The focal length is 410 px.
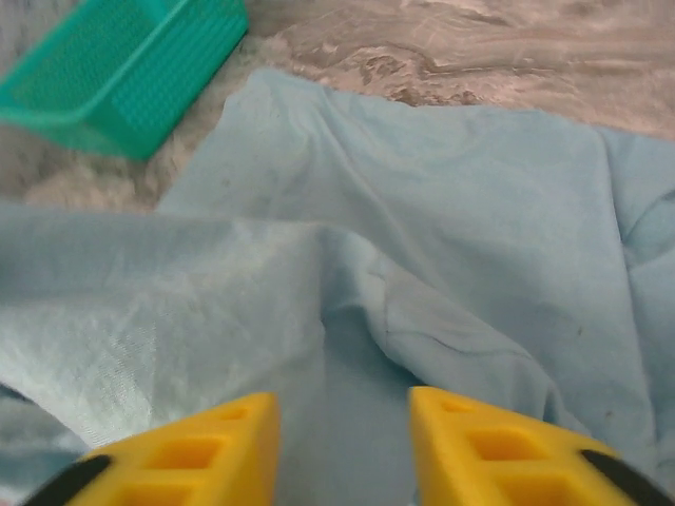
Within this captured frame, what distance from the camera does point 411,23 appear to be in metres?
0.492

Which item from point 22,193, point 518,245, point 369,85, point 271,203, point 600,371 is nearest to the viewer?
point 600,371

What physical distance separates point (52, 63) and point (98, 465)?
71.3 centimetres

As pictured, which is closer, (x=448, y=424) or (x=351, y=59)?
(x=448, y=424)

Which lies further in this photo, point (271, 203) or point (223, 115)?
point (223, 115)

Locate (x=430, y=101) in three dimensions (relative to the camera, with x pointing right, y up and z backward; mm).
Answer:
(92, 152, -411)

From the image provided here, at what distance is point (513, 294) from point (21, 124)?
57.4 centimetres

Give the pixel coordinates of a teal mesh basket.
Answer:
(116, 64)

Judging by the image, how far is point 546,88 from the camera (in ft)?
1.216

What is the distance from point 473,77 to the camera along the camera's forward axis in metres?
0.410

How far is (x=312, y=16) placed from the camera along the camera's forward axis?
0.581 m

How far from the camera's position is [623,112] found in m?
0.331

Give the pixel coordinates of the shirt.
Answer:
[443, 328]

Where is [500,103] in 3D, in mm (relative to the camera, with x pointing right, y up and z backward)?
(150, 139, -380)

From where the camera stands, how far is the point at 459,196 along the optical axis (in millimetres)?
337

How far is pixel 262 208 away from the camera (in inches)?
16.09

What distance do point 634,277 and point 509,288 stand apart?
0.069 meters

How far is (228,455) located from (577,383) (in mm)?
215

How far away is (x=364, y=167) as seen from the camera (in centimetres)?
39.3
